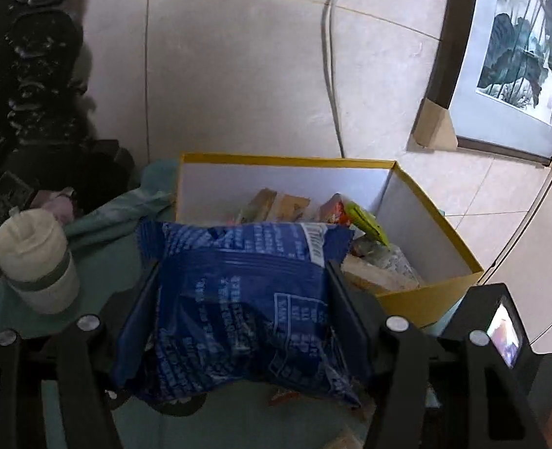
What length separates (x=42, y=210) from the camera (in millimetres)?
235

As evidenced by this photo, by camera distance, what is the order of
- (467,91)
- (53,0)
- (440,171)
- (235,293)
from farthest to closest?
(440,171)
(467,91)
(53,0)
(235,293)

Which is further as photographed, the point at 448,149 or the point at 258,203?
the point at 448,149

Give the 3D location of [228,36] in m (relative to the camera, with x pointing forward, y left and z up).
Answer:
(0.346, 0.060, 0.254)

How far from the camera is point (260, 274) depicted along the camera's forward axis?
0.096m

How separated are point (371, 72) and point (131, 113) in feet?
1.260

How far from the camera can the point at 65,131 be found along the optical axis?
0.307 m

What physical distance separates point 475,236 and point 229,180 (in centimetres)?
85.6

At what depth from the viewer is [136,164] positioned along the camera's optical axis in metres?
0.453

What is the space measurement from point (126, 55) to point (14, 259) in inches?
12.11

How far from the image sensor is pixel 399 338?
0.072m

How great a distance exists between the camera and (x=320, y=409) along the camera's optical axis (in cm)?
26.5

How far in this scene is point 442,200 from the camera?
2.192ft

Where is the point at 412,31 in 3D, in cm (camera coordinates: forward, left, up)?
(37.6, -23.5, 30.1)

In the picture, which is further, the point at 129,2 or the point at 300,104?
the point at 300,104

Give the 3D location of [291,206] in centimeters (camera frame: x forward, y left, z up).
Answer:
(38.2, -2.0, 2.3)

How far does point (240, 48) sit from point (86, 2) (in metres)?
0.236

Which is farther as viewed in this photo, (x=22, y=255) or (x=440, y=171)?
(x=440, y=171)

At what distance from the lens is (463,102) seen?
0.446 metres

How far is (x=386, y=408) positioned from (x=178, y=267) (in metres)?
0.076

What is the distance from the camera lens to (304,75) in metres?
0.406

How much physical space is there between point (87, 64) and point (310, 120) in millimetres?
360

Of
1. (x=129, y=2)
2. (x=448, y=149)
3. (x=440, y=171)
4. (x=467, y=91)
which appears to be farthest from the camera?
(x=440, y=171)
